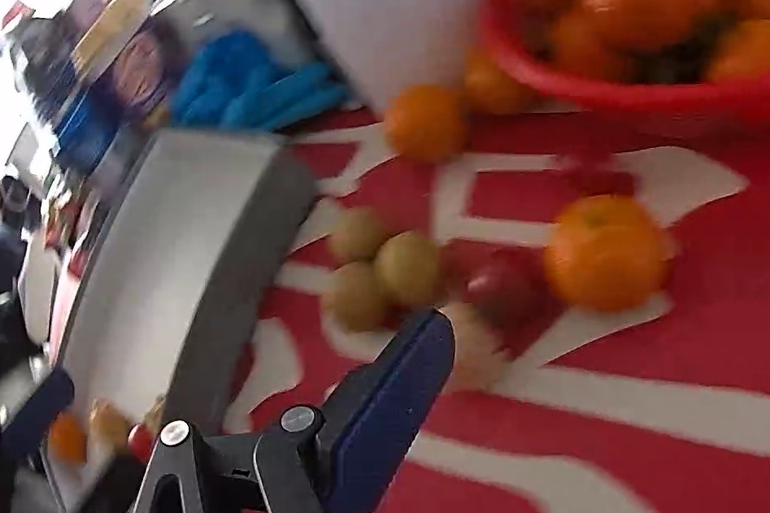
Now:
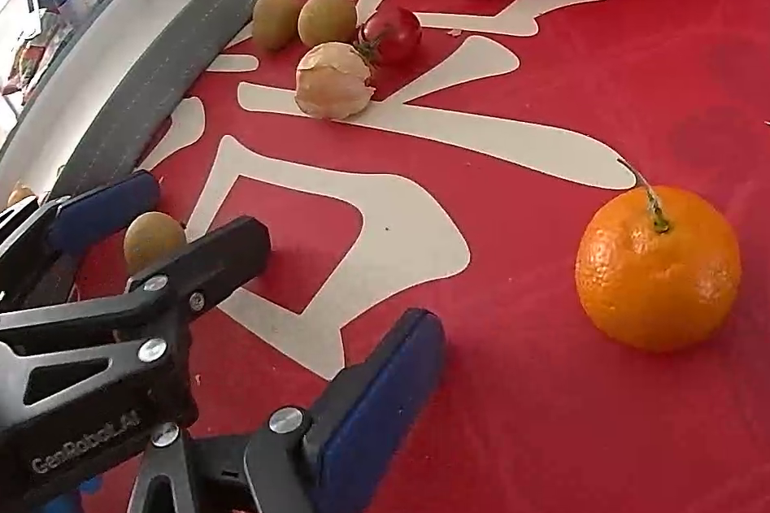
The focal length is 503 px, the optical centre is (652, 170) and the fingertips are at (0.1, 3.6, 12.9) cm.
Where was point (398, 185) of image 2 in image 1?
[573, 469]
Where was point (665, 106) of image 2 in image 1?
out of view
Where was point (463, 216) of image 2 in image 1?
[656, 501]
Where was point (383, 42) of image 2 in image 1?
[504, 304]
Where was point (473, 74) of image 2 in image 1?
[616, 323]
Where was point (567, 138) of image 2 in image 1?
[742, 401]
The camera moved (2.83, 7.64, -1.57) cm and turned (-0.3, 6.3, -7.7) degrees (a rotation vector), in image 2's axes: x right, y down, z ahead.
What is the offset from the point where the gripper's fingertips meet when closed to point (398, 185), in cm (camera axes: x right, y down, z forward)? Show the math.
Same point in image 1: (573, 469)
Lens distortion: too large to triangulate
Estimated depth ≈ 13.7 cm
Right of the camera ≈ -7.6 cm
Down from the camera ≈ 0.5 cm
Offset = (right, down, depth) - fingertips = (-7.6, 0.5, 13.7) - (0.1, 3.6, 12.9) = (-7.7, -3.1, 0.8) cm
Between the fingers? no
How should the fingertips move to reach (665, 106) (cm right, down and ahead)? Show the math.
Same point in image 1: out of view, so can't triangulate
Estimated depth ≈ 15.6 cm
Right of the camera = (x - centre x) · depth / focal length = (665 - 652) · 15.6 / 503 = 0.4 cm
Down from the camera = (y - centre y) · depth / focal length = (106 - 170) · 15.6 / 503 = -2.0 cm
Offset = (right, down, depth) - fingertips = (0.4, -2.0, 15.6) - (0.1, 3.6, 12.9) = (0.3, -5.6, 2.7) cm
Between the fingers? no
